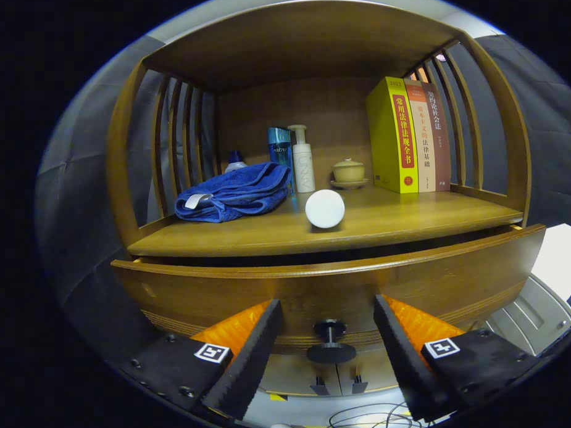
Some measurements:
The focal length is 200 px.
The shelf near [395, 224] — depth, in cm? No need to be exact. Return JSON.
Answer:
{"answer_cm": 19}
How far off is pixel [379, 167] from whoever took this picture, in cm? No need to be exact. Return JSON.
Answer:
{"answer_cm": 44}
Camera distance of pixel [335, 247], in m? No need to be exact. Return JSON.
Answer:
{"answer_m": 0.18}
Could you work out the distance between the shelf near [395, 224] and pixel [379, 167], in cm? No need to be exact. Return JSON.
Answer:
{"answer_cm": 31}
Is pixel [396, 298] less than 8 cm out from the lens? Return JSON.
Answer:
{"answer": false}
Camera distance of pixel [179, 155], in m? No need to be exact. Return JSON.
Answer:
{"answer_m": 0.39}
